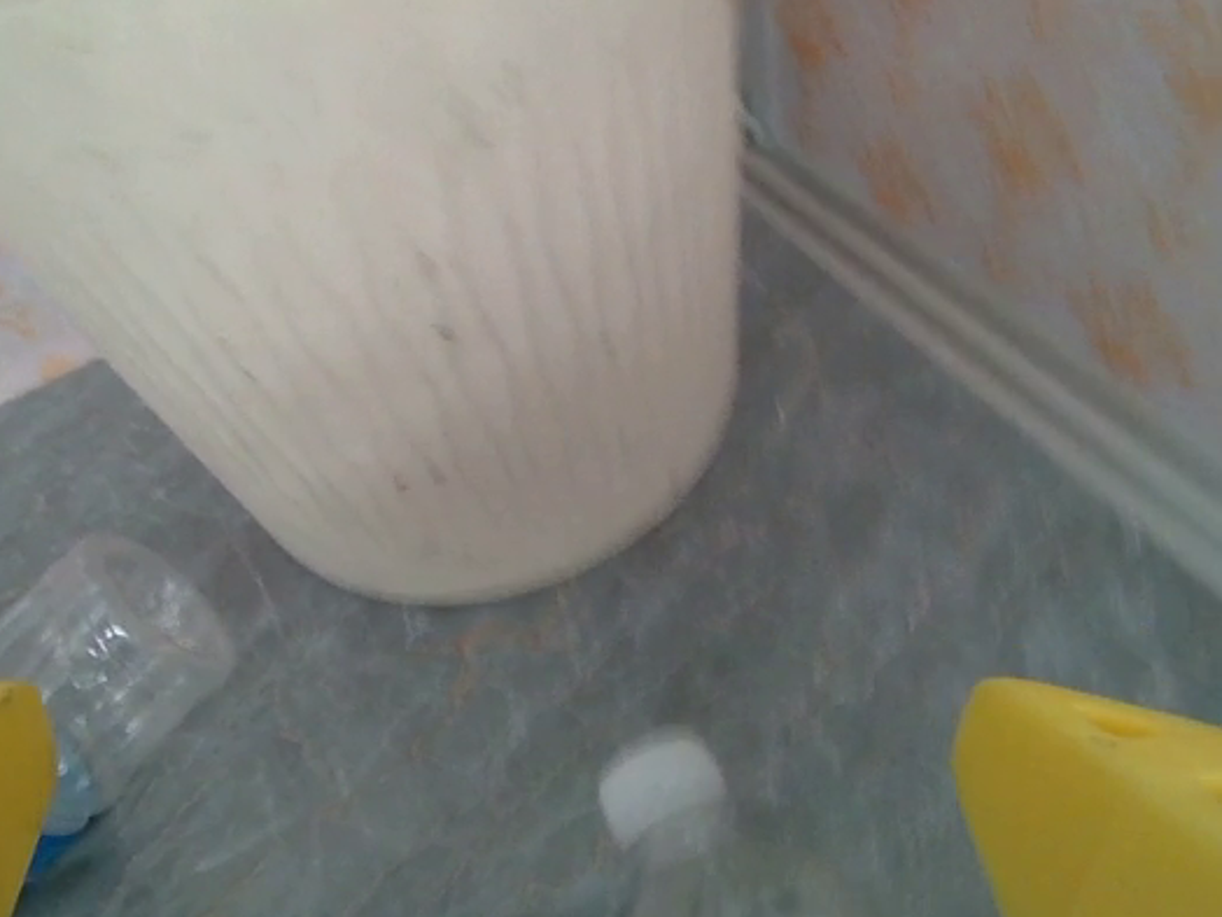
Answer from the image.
Looking at this picture, how long is the white cap in cm? Around 3.6 centimetres
how far apart the bin at (x=446, y=295) and the white cap at (x=658, y=789)
Use cm. Around 16.3 centimetres
What distance is the white cap from the camera at in cm? Around 27.0 centimetres
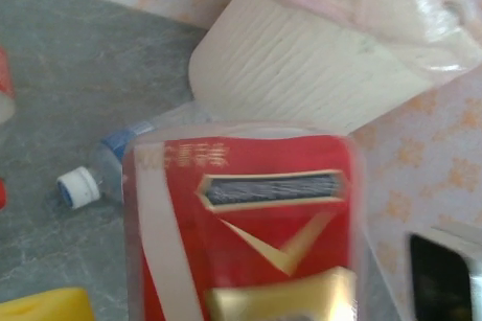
how far apart the bin at (x=307, y=52) and the red bottle at (x=245, y=261)
Use cm. Around 34.0 centimetres
What distance is the worktop from the camera at in cm? Around 42.3 centimetres
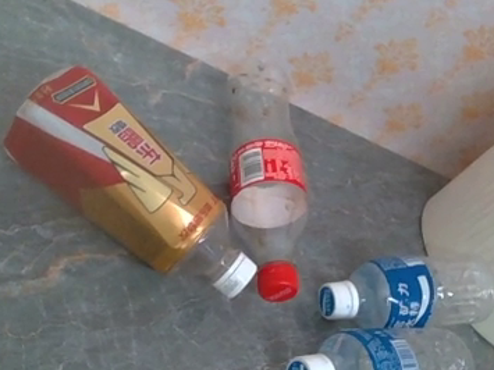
how far apart the red cap at (x=279, y=284) and the red-label bottle at (x=266, y=169)
Use cm. Around 9.4 centimetres
What distance is the red-label bottle at (x=266, y=169) from the camera at in cm? Around 42.7 centimetres
